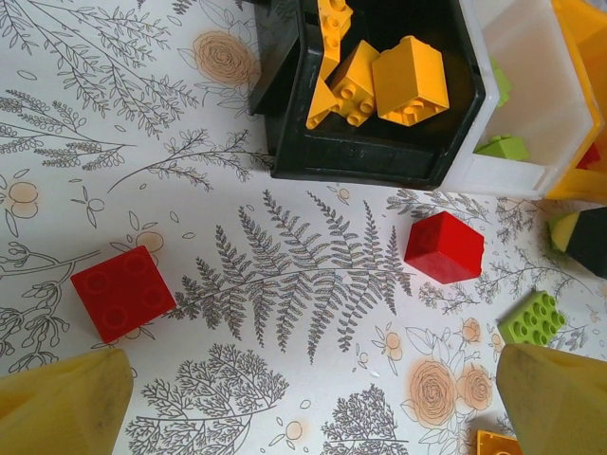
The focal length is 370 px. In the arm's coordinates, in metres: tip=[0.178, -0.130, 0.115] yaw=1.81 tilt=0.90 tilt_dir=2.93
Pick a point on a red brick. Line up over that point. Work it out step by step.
Red brick: at (122, 291)
Spot straight below the gripper: (212, 360)
Offset right in the picture ≈ -0.046 m
Offset up in the picture ≈ 0.029 m
Picture right, in the arm's axes = (cos(yaw), sin(yaw)) = (cos(1.81), sin(1.81)) = (-0.237, 0.972)
Picture up, in the arm's axes = (-sin(yaw), cos(yaw)) = (-0.972, -0.237)
Move = offset right × picture right + offset up × picture up = -0.046 × (-0.237, 0.972) + 0.029 × (-0.972, -0.237) = (-0.017, -0.052) m
New position = tip + move = (0.178, -0.130) + (-0.017, -0.052) = (0.161, -0.182) m
Length of the move = √((-0.017)² + (-0.052)²) = 0.055 m
Lined up to begin with (within 0.02 m)? 0.055 ≥ 0.02, so no
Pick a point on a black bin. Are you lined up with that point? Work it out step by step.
Black bin: at (370, 157)
Spot straight below the gripper: (212, 360)
Offset right in the picture ≈ 0.075 m
Offset up in the picture ≈ 0.112 m
Picture right, in the arm's axes = (cos(yaw), sin(yaw)) = (cos(1.81), sin(1.81)) = (-0.237, 0.972)
Picture up, in the arm's axes = (-sin(yaw), cos(yaw)) = (-0.972, -0.237)
Move = offset right × picture right + offset up × picture up = 0.075 × (-0.237, 0.972) + 0.112 × (-0.972, -0.237) = (-0.127, 0.046) m
New position = tip + move = (0.178, -0.130) + (-0.127, 0.046) = (0.051, -0.084) m
Length of the move = √((-0.127)² + 0.046²) = 0.135 m
Lined up (within 0.02 m)? 0.135 ≥ 0.02, so no
